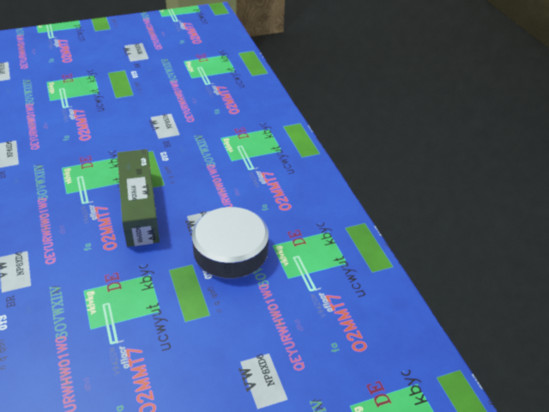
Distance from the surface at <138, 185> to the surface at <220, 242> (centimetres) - 13.0 centimetres
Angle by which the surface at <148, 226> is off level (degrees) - 90°
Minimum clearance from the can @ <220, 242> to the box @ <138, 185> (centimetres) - 4.1 centimetres
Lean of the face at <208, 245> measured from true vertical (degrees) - 89°
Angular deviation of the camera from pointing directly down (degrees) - 47°
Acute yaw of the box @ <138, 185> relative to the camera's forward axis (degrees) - 14°
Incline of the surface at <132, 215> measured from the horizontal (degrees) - 1°
